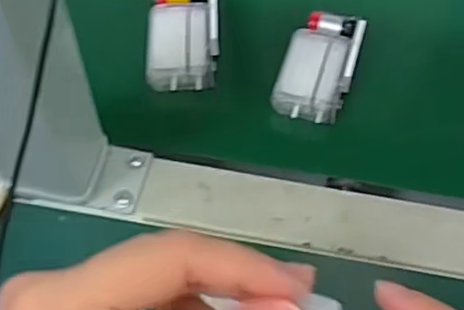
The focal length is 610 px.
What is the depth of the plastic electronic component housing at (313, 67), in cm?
39.0
